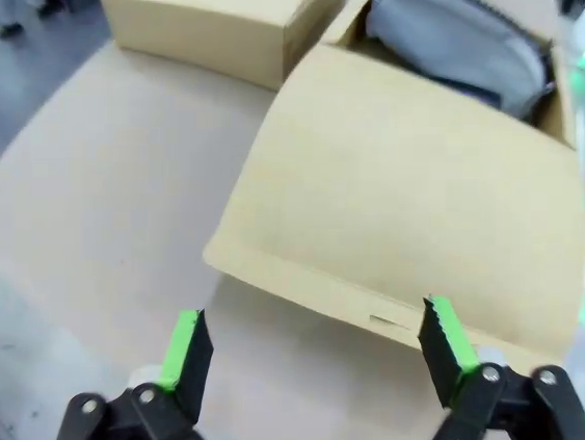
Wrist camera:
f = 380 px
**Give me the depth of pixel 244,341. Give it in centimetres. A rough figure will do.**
approx. 27 centimetres

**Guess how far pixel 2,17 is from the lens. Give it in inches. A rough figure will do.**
approx. 59 inches

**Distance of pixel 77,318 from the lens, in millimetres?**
approx. 276 millimetres

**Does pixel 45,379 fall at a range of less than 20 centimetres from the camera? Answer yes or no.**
no

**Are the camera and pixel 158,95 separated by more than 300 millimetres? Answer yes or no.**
yes

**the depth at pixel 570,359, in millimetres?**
approx. 355 millimetres

